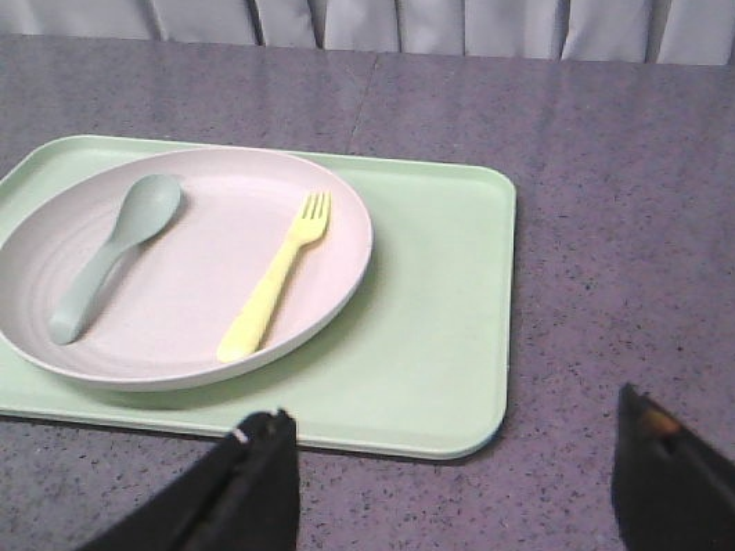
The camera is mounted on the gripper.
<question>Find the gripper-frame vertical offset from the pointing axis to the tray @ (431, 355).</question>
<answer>Down: 115 mm</answer>
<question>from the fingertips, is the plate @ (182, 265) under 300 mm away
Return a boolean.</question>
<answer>False</answer>
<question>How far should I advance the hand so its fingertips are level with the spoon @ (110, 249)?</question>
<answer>327 mm</answer>
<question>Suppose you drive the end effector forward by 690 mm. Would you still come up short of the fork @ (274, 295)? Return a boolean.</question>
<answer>False</answer>
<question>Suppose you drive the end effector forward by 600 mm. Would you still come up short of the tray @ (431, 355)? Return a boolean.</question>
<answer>False</answer>
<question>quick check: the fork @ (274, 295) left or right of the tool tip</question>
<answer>Left</answer>
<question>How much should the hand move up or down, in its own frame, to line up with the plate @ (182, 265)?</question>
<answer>Down: 86 mm</answer>
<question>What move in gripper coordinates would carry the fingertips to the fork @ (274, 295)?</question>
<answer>Left: 106 mm, down: 91 mm and forward: 287 mm</answer>
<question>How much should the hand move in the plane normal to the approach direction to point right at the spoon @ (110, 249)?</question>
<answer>Left: 221 mm and down: 76 mm</answer>
